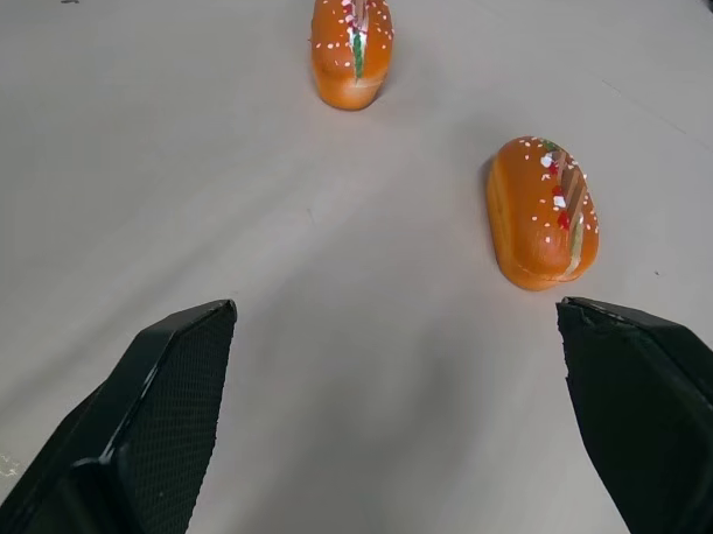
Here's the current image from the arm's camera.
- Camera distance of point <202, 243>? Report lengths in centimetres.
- 20.8 cm
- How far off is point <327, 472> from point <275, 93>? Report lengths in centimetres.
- 20.1 cm
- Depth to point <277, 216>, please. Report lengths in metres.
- 0.223 m
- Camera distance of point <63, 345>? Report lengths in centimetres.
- 17.6 cm
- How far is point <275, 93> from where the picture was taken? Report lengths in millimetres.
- 262 mm
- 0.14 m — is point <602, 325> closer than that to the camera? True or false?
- true
